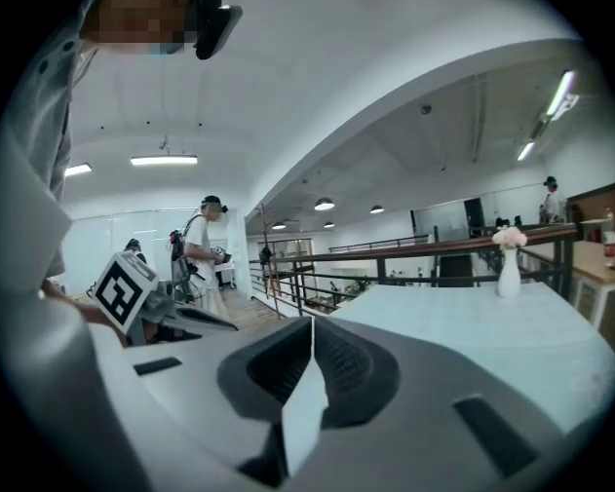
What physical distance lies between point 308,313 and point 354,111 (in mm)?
2339

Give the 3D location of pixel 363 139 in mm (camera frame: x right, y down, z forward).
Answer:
(1414, -2747, 3148)

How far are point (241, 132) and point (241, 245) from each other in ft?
8.60

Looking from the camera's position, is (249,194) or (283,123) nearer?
(283,123)

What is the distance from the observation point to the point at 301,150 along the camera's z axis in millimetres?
1608

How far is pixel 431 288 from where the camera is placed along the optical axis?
653 millimetres

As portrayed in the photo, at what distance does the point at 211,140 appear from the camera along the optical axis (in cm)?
244.6

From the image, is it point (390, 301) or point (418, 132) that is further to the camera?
point (418, 132)

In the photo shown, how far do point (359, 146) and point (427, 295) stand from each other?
13.712 feet

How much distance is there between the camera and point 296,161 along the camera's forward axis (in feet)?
5.56

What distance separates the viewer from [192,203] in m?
2.97

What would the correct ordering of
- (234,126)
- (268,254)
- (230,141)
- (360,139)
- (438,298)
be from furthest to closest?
(360,139) > (230,141) > (234,126) > (268,254) > (438,298)

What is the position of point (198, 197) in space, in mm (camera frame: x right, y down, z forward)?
(-2676, -1178, 3047)

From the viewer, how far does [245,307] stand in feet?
9.61

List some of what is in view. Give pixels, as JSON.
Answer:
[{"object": "small white vase", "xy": [509, 272]}]

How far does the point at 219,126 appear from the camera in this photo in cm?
218.9

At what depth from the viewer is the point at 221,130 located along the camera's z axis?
2.29 metres

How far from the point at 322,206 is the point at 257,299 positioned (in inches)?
112.49
